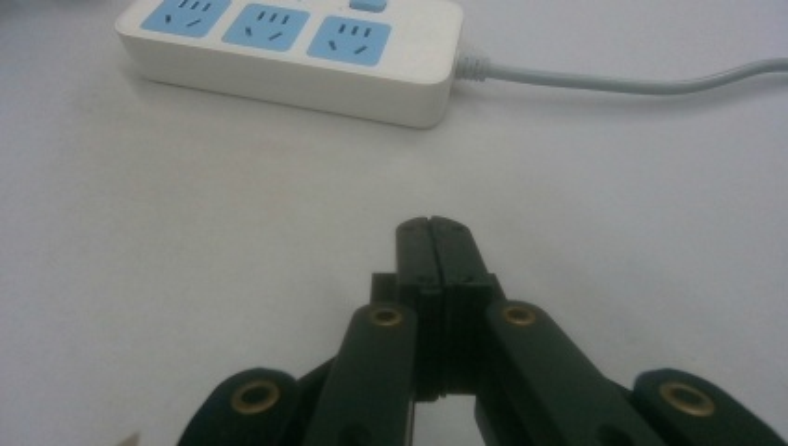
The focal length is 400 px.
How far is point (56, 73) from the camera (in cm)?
21.4
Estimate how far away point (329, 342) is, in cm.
14.7
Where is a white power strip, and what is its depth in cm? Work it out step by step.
Pixel: (354, 58)
Edge pixels: (136, 64), (454, 64)
Apparent span = 454 - 136 = 318 px
Real span ≈ 16.0 cm
Distance = focal length × real span / apparent span = 400 × 16.0 / 318 = 20.1 cm
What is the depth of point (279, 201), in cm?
17.7
